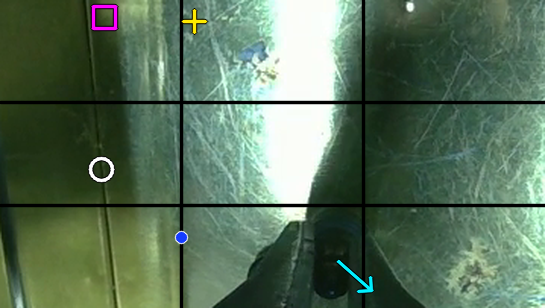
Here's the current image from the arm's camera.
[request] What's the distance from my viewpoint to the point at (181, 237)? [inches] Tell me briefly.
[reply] Its depth is about 6.7 inches.
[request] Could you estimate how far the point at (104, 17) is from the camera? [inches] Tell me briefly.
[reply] The depth is 6.1 inches.
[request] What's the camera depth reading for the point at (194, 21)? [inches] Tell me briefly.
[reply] The point at (194, 21) sits about 5.9 inches away.
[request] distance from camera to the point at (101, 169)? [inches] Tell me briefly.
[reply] Estimated at 6.6 inches.
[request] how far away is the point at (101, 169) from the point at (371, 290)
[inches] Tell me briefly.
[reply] About 3.5 inches apart.
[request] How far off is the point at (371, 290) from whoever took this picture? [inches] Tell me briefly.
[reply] Looks like 4.0 inches.
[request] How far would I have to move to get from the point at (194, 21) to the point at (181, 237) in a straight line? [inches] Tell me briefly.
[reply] 2.2 inches or so.
